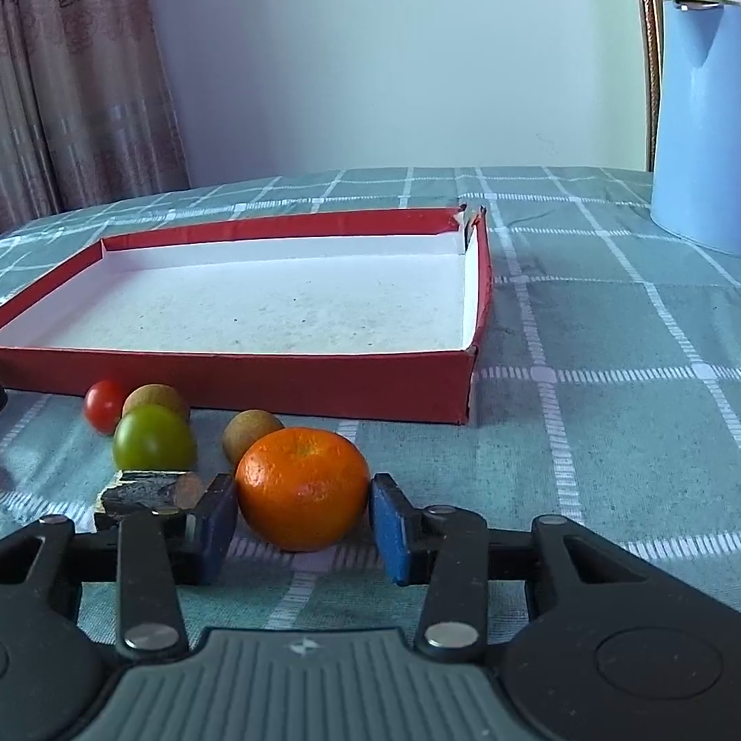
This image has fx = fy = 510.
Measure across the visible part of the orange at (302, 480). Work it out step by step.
Physical size ≈ 3.5 cm
Endpoints: (302, 427), (302, 551)
Size in pixels = 551 − 427 = 124 px
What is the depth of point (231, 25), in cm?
109.5
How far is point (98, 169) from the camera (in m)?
1.169
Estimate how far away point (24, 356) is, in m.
0.259
